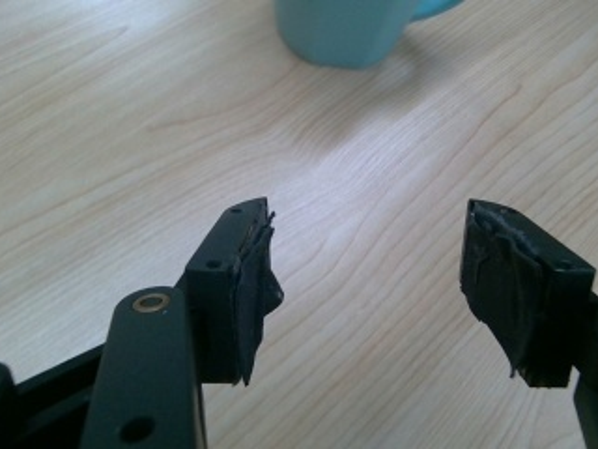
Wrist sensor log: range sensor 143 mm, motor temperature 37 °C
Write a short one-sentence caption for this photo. A black robot gripper hovers over a light wood-grain surface with a teal mug at the top edge.
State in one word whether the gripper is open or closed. Open
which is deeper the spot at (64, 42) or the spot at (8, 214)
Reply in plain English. It would be the spot at (64, 42).
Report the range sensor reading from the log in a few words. 143 mm
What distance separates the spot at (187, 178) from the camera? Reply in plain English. Depth: 7.6 inches.
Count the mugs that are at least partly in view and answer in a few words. One mug
